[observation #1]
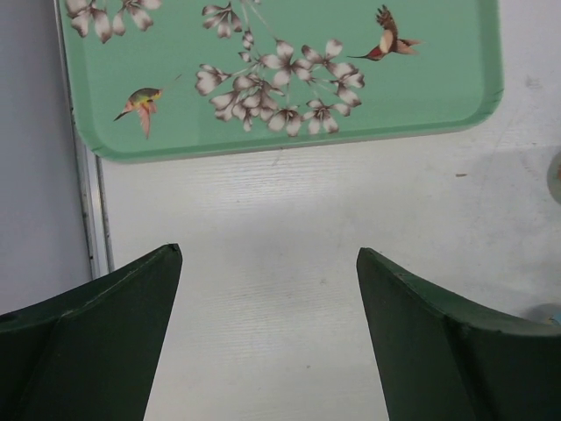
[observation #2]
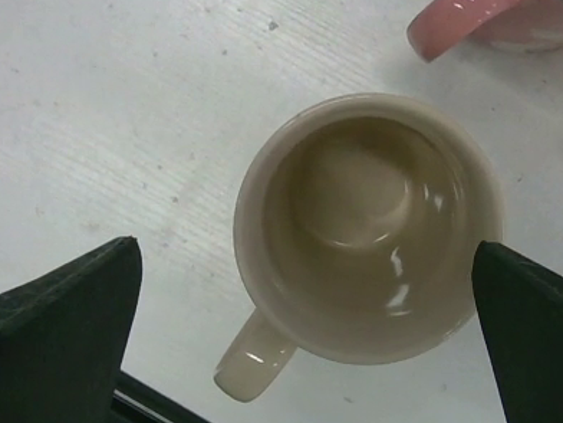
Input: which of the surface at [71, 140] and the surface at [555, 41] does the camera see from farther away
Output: surface at [71, 140]
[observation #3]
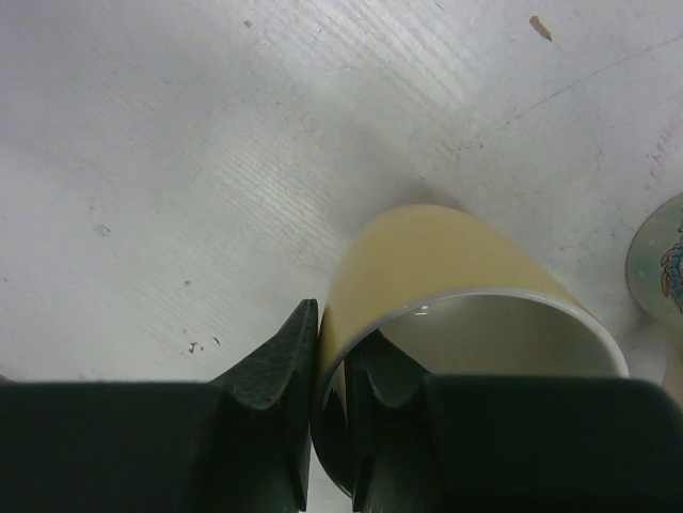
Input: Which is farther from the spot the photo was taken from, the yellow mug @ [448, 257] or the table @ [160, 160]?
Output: table
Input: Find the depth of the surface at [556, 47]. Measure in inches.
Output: 6.8
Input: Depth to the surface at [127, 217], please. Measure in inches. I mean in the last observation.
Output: 8.7
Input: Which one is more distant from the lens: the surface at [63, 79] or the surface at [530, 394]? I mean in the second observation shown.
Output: surface at [63, 79]
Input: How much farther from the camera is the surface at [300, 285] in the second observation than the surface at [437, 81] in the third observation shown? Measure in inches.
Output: 1.5
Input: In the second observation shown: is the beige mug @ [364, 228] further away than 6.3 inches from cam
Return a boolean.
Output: True
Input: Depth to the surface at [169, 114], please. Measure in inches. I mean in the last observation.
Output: 7.8
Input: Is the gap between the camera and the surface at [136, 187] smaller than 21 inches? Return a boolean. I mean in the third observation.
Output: True
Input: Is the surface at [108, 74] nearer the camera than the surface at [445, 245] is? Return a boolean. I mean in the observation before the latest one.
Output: False
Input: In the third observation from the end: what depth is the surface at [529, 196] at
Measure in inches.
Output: 15.1
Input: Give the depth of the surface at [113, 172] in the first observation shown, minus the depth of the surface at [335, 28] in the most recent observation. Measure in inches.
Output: 7.5
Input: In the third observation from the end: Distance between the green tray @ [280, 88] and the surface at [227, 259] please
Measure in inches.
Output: 7.6
